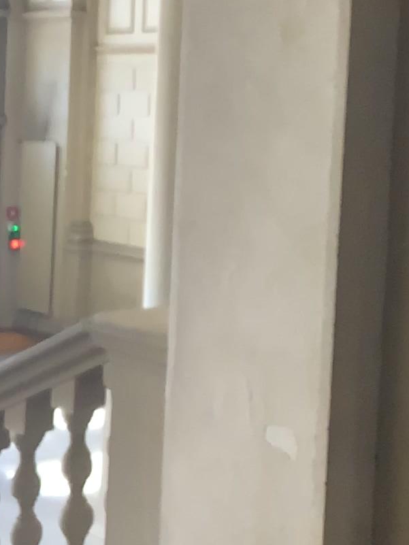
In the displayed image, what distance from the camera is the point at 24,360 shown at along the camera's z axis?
12.4 ft

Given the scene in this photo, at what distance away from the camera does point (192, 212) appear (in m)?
2.65

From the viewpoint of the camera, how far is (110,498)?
129 inches

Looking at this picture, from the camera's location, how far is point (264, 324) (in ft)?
8.25

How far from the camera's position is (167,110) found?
2684 mm

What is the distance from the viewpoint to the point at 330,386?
238cm

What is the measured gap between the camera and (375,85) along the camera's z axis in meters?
2.39

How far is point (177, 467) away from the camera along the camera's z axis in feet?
9.05
